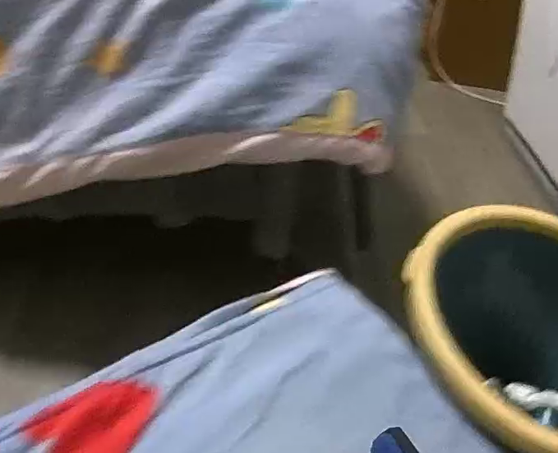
Tell me if the blue cartoon quilt located at column 268, row 419 is farther away than the spot at column 480, row 68.
1: No 2: Yes
1
Depth-wise, which is further back, the spot at column 201, row 229 or the spot at column 433, row 276?
1: the spot at column 433, row 276 2: the spot at column 201, row 229
2
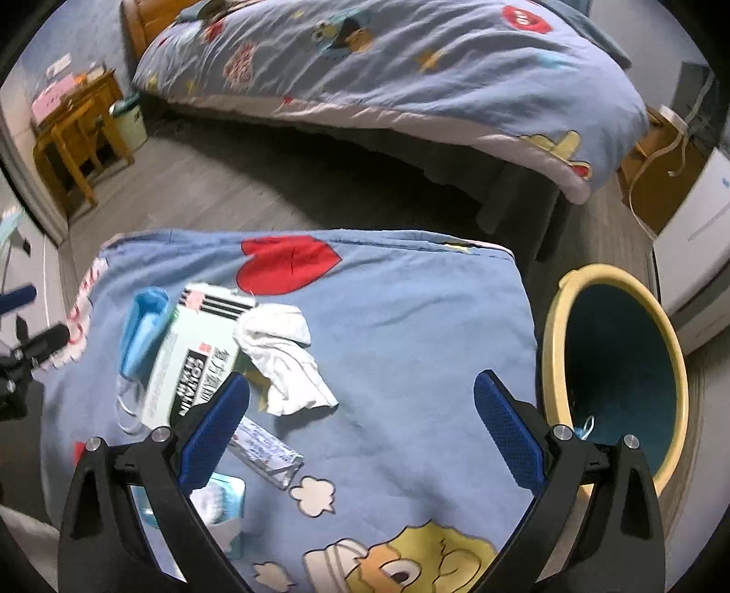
Tell me if the spot at column 523, row 298 is farther away than the spot at column 427, row 476.
1: No 2: Yes
2
Depth-wise, which is further back, the spot at column 273, row 386 or the spot at column 488, row 361?
1: the spot at column 488, row 361 2: the spot at column 273, row 386
1
